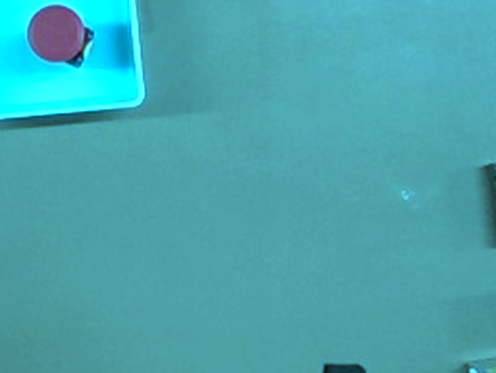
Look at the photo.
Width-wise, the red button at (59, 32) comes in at 4.3 centimeters.
